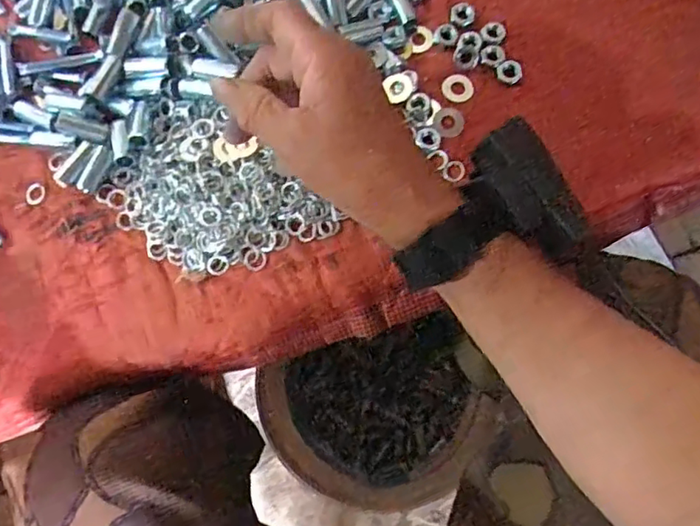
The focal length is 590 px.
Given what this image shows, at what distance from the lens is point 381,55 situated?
1.373 feet

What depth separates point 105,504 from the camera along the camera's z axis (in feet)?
1.10

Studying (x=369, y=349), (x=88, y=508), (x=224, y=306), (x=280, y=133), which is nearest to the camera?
(x=280, y=133)

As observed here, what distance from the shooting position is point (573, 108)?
1.336 ft

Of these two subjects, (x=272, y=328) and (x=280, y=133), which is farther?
(x=272, y=328)

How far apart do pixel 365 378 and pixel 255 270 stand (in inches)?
14.32

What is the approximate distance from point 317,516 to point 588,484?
0.57 meters

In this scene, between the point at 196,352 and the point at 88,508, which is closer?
the point at 88,508

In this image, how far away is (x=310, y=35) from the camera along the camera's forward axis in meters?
0.28

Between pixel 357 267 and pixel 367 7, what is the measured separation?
19.2cm

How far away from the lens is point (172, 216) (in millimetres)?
395

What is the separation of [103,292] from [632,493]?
13.25 inches

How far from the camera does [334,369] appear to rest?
73.7 cm

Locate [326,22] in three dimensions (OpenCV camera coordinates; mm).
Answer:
(-16, -169, 411)

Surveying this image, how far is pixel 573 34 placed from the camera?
40.5cm

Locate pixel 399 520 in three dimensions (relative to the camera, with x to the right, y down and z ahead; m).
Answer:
(0.067, 0.348, 0.792)

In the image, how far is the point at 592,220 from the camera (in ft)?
1.36

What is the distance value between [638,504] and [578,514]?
0.282ft

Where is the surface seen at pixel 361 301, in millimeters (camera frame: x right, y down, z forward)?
(8, 26, 393)

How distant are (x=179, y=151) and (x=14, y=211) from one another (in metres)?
0.13

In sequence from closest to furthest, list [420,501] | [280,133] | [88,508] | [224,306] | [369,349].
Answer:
[280,133] < [88,508] < [224,306] < [420,501] < [369,349]

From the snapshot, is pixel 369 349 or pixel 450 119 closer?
pixel 450 119

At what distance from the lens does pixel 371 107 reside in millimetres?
280
